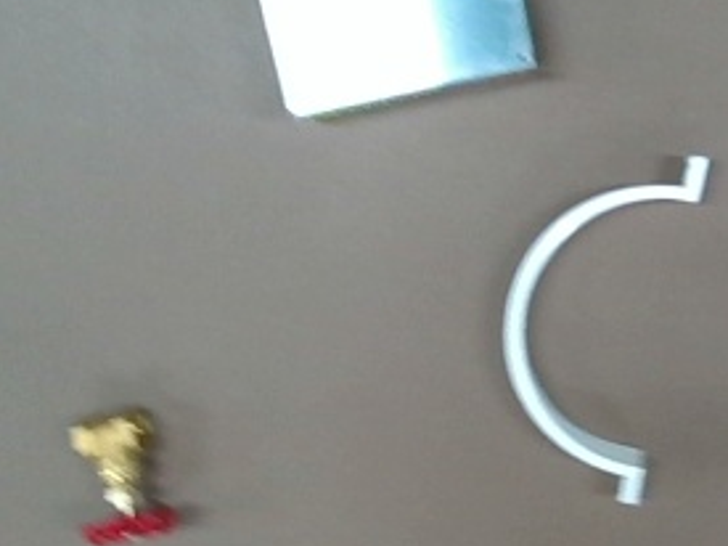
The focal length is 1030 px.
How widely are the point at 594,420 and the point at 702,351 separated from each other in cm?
7.5

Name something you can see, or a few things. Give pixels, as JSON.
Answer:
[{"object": "white half-ring bracket", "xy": [520, 324]}]

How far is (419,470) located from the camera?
0.608m

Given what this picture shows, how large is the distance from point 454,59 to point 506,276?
0.126m

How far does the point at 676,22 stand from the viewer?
54.6cm

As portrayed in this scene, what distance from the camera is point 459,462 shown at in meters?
0.603

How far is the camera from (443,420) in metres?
0.601

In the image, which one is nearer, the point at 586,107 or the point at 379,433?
the point at 586,107

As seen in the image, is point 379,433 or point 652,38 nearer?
point 652,38

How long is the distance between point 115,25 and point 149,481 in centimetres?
26.2

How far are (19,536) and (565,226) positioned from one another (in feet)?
1.239

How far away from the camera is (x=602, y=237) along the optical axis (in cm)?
56.9

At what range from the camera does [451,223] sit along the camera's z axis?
584 millimetres

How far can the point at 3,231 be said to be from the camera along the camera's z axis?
63.0cm

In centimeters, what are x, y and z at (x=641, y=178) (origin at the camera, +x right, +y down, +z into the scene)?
(15.6, -5.3, 56.1)

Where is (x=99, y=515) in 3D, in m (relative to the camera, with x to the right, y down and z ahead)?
(-0.155, 0.146, 0.646)

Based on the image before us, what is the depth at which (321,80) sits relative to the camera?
0.549 metres
